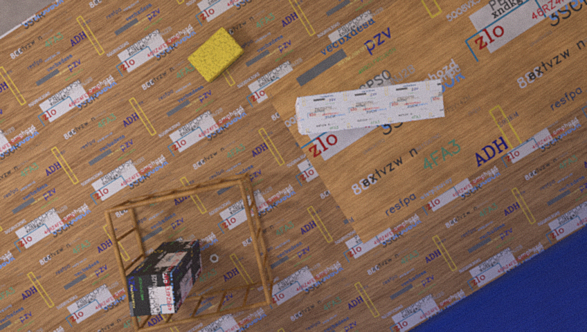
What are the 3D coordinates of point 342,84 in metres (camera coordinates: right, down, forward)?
(0.096, -0.160, 0.927)

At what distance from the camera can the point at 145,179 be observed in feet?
3.094

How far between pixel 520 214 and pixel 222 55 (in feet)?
2.205

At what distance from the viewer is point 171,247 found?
2.951 feet

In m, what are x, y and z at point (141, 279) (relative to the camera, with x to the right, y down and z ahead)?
(-0.237, 0.177, 0.737)

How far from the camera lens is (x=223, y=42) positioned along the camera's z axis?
0.889 m

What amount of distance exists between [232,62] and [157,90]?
159 millimetres

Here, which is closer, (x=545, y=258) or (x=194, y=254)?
(x=194, y=254)

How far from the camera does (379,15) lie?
91.6cm

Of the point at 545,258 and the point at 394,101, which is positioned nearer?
the point at 394,101

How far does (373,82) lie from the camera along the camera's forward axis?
0.927 m

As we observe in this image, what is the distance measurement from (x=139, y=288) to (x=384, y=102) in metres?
0.469

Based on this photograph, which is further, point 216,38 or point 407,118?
point 216,38

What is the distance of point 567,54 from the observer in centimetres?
92.5

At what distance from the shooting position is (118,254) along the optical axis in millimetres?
830

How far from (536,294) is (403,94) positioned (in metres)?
0.505

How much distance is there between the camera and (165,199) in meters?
0.821
